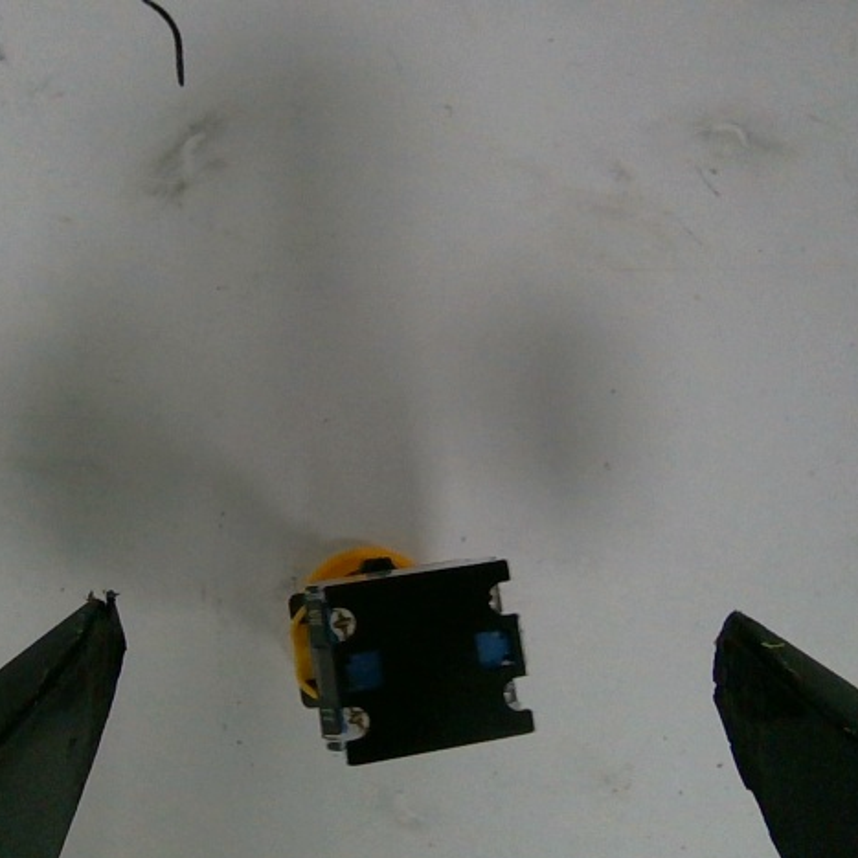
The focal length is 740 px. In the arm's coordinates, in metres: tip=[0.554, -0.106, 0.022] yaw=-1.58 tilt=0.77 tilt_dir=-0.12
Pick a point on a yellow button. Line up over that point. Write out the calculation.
Yellow button: at (414, 660)
Spot straight below the gripper: (380, 608)
Gap right in the picture: about 0.006 m
Gap up in the picture: about -0.008 m
Picture right, in the arm's axes = (cos(yaw), sin(yaw)) = (cos(-1.58), sin(-1.58)) = (-0.009, -1.000)
Picture up, in the arm's axes = (-sin(yaw), cos(yaw)) = (1.000, -0.009)
Move = gap right * picture right + gap up * picture up = 0.006 * (-0.009, -1.000) + (-0.008) * (1.000, -0.009) = (-0.008, -0.006) m
New position = tip + move = (0.554, -0.106) + (-0.008, -0.006) = (0.546, -0.112) m
Length of the move = sqrt((-0.008)^2 + (-0.006)^2) = 0.010 m
Lined up before moving (within 0.02 m)? 0.010 < 0.02, so yes
